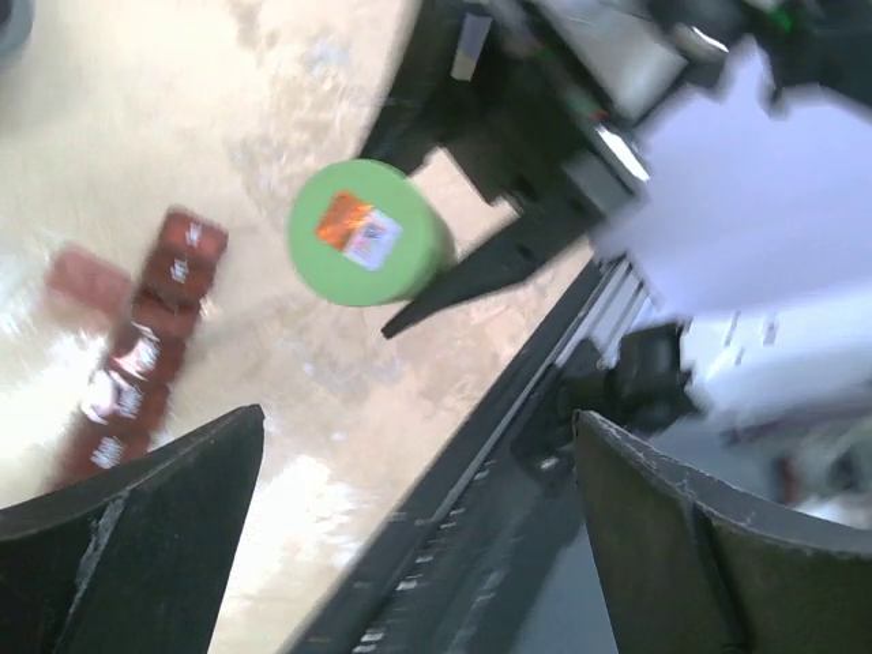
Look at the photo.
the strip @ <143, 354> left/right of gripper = Left.
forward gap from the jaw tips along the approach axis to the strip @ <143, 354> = 11.0 centimeters.
